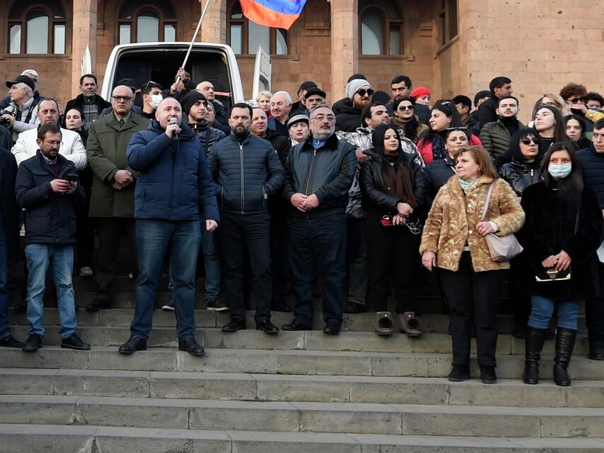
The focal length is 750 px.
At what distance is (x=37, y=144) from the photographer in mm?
7557

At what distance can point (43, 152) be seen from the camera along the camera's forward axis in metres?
7.13

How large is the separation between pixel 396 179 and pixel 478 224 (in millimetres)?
1155

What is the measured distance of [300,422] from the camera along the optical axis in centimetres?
604

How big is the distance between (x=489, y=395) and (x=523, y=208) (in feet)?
5.96

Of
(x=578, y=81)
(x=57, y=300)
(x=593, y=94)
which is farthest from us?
(x=578, y=81)

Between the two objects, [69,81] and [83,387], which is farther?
[69,81]

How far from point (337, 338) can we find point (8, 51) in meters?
21.0

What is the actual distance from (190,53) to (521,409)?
21.5 ft

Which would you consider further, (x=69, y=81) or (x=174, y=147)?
(x=69, y=81)

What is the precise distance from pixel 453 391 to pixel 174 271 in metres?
2.75

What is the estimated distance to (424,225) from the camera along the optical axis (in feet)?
24.1

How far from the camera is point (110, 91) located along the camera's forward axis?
987 centimetres

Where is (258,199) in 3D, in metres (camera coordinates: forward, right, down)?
(7.50, -0.45, -0.27)

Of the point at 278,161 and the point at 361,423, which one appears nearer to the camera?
the point at 361,423

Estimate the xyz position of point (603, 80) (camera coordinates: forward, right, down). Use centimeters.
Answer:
(2209, 843, -412)

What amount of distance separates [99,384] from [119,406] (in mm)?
486

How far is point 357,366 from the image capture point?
7063 millimetres

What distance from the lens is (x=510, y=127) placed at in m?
8.92

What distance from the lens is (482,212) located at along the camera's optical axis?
6.97m

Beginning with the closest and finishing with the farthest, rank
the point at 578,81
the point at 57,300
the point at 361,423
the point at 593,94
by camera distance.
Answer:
the point at 361,423 → the point at 57,300 → the point at 593,94 → the point at 578,81

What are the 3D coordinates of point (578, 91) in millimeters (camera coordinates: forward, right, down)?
(10149, 3558, -1760)

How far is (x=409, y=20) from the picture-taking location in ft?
85.7
